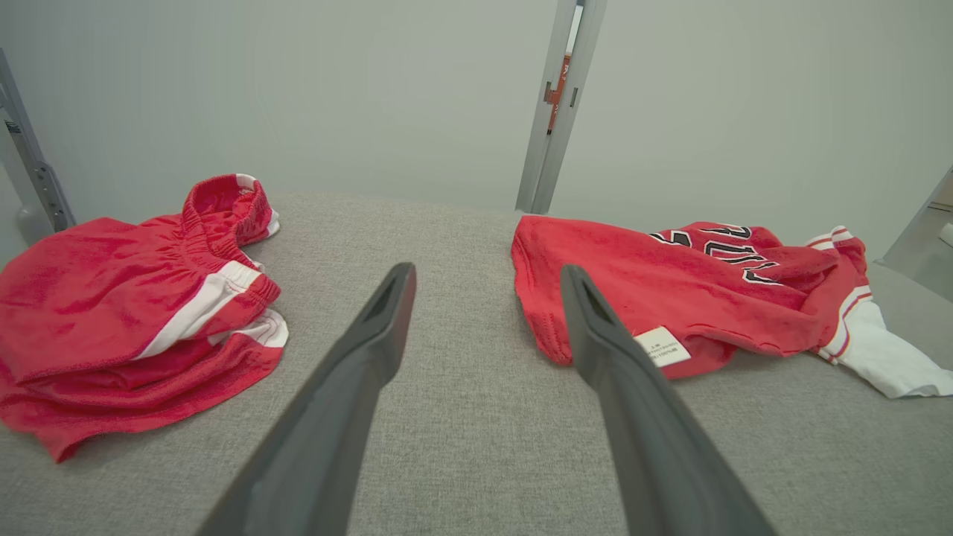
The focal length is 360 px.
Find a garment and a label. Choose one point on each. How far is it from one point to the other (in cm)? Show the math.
Garment: at (144, 332), depth ≈ 18.0 cm
Label: at (660, 343), depth ≈ 20.7 cm
Gap in the image plane ≈ 27.6 cm
Depth gap = 20.7 − 18.0 = 2.7 cm
Distance = √(gap in the image plane² + depth gap²) = √(27.6² + 2.7²) = 27.7 cm
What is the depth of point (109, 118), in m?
0.660
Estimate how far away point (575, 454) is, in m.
0.201
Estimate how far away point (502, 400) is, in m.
0.222
